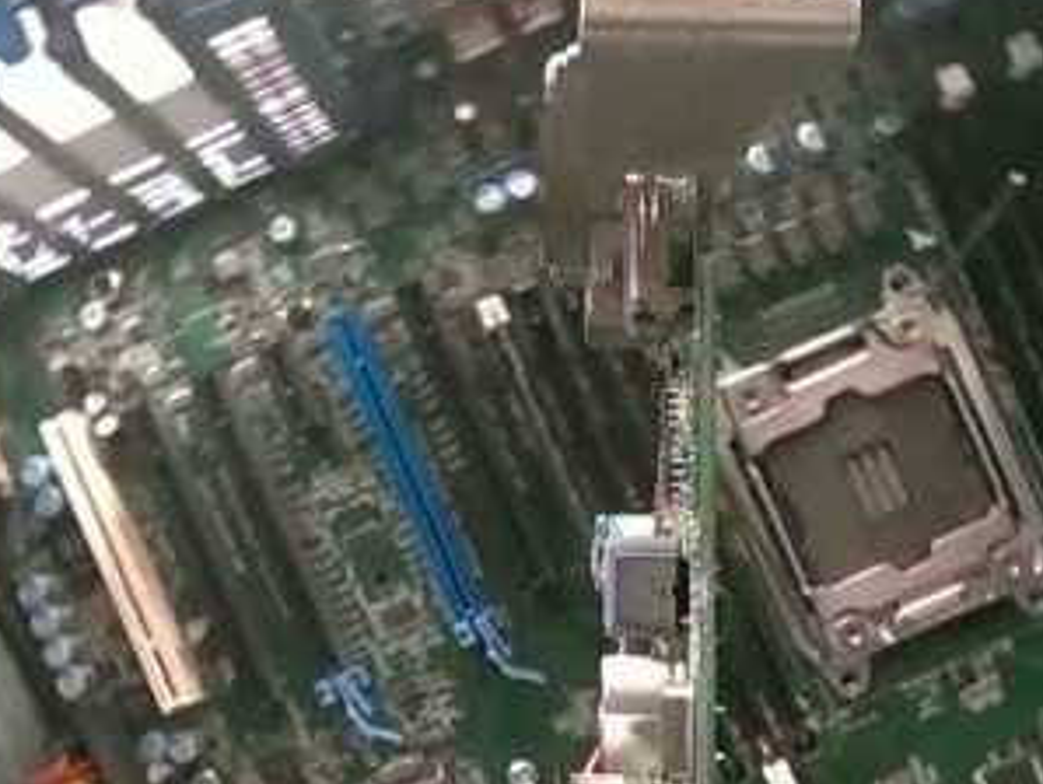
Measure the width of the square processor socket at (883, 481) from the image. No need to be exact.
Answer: Best guess: 7 cm.
